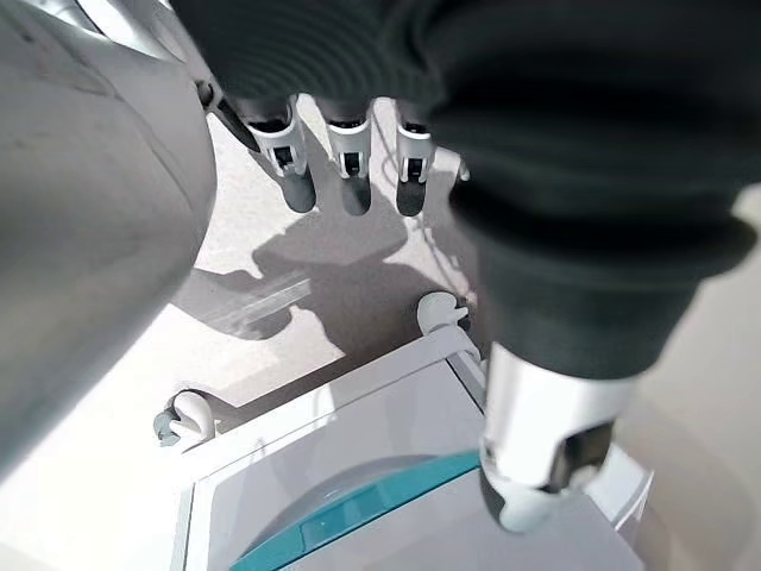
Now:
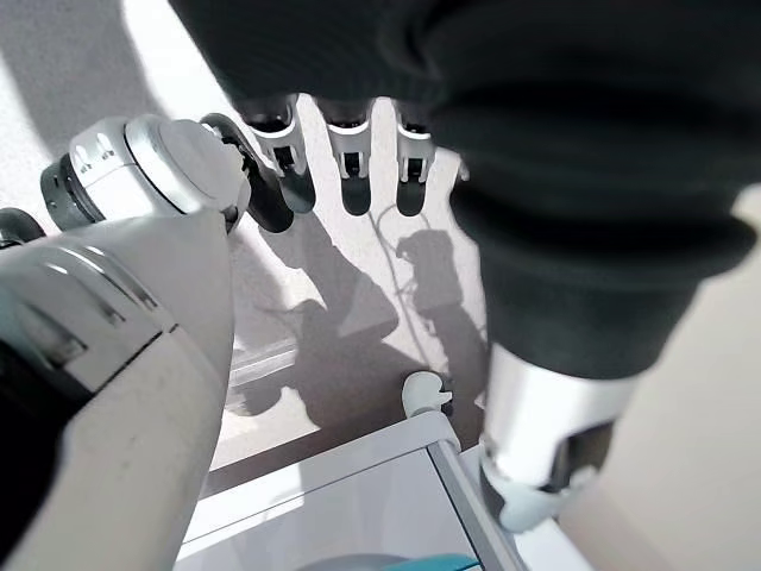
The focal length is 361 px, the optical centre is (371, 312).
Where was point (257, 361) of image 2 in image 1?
[267, 295]
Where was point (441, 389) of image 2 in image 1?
[456, 306]
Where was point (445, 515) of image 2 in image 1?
[469, 415]
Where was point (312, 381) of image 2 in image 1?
[325, 312]
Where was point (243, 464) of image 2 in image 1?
[270, 397]
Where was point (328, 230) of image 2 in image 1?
[321, 144]
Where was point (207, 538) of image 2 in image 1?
[246, 460]
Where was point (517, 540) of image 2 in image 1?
hidden
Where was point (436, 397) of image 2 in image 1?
[452, 314]
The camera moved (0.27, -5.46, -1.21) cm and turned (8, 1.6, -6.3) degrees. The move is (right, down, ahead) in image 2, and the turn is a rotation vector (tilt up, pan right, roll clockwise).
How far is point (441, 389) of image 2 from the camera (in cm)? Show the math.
Match in image 1: (456, 306)
Lens distortion: small
With the camera's turn undone = (456, 306) rotated by (-8, -1.6, 6.3) degrees = (444, 365)
Disparity in y = 365 - 389 = -24 px
Pixels from centre = 365 - 312 = 53 px
Depth = (focal length * move down - pixels from centre * move ahead) / disparity = (361 * (-5.46) - 53 * (-1.21)) / (-24) = (-1971.06 - (-64.13)) / (-24) = -1906.93 / (-24) = 79.5 cm
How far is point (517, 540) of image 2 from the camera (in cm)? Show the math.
Match in image 1: hidden, so can't triangulate
Depth by eye: about 49.9 cm
